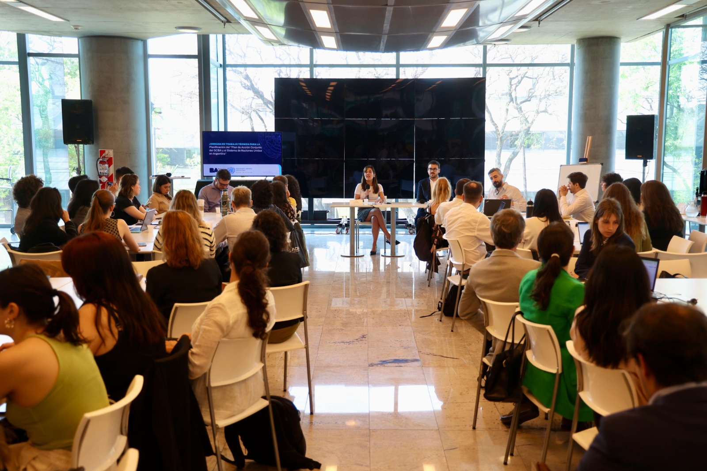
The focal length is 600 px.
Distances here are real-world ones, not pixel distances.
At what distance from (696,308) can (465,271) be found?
461cm

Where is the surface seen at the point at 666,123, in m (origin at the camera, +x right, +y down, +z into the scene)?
(5.35, -1.91, 10.29)

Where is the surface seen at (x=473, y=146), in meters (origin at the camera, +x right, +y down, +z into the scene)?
(2.36, -1.76, 11.84)

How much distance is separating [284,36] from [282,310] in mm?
5554

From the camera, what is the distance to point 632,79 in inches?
476

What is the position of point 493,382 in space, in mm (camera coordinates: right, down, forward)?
(733, 770, 3152)

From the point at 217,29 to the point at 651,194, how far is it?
764 cm

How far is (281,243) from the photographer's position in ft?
13.5

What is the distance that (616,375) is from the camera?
2.35 m

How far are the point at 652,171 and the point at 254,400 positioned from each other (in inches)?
427

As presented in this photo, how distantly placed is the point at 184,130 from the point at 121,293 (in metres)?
10.4

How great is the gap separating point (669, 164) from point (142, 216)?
8556 mm

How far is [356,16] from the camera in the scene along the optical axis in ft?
22.4

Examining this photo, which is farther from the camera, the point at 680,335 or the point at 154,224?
the point at 154,224

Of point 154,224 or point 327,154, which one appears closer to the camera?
point 154,224

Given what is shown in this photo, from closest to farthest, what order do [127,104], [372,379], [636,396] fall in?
[636,396] < [372,379] < [127,104]

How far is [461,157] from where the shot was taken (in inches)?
466

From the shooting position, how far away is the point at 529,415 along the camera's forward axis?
11.5 feet

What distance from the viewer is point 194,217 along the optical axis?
5.09 metres

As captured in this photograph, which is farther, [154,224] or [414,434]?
[154,224]

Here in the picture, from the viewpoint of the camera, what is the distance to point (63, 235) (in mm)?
5254

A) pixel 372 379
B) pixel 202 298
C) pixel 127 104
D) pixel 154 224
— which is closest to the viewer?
pixel 202 298

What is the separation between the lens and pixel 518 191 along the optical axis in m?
9.37
